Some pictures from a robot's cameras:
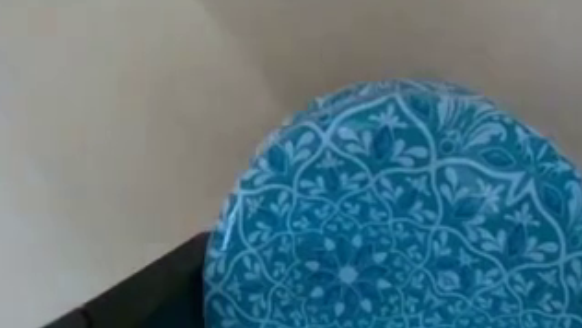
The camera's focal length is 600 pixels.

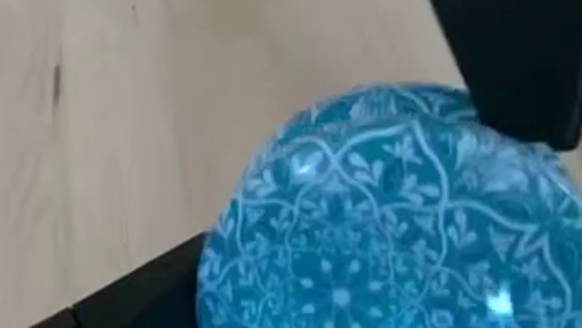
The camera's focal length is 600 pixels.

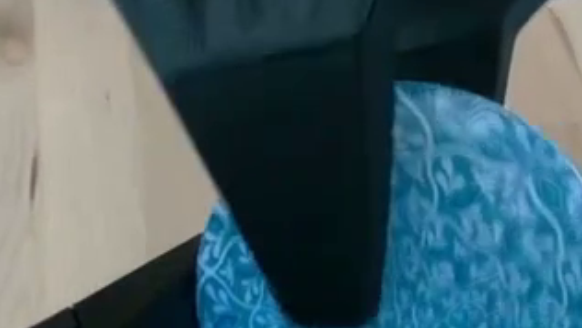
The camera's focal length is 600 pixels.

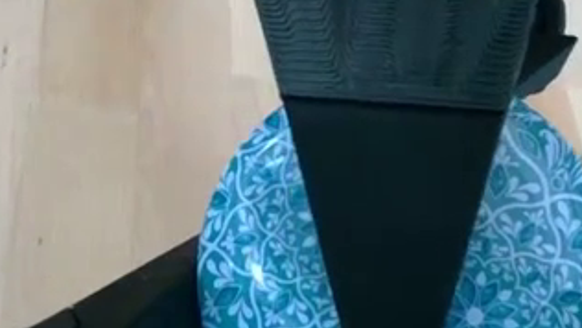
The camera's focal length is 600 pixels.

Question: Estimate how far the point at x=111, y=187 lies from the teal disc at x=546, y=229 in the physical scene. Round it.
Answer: About 0.23 m

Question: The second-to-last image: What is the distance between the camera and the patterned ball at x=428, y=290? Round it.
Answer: About 0.08 m

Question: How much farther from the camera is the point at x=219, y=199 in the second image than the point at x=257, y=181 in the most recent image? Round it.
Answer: 0.17 m

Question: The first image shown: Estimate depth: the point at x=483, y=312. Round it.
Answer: About 0.08 m

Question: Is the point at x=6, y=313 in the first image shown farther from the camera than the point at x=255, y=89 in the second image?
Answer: Nope

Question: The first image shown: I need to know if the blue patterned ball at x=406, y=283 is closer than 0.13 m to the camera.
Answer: Yep

